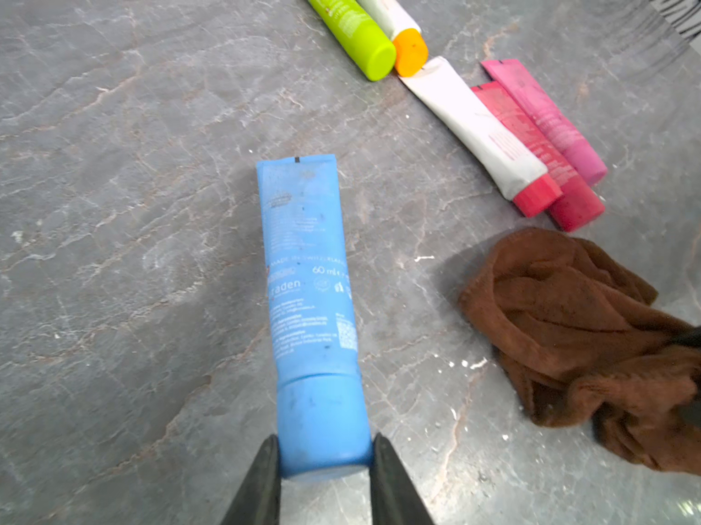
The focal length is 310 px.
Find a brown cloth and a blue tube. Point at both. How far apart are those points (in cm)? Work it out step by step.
Brown cloth: pixel (578, 334), depth ~ 20.2 cm
Blue tube: pixel (325, 442), depth ~ 8.1 cm
Offset across the image ~ 16.7 cm
Depth offset = 20.2 - 8.1 = 12.1 cm
Total distance = sqrt(offset across the image**2 + depth offset**2) = sqrt(16.7**2 + 12.1**2) = 20.6 cm
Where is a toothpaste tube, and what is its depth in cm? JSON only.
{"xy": [578, 206], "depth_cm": 23.3}
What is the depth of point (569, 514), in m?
0.180
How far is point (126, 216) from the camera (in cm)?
18.7
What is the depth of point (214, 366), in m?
0.169
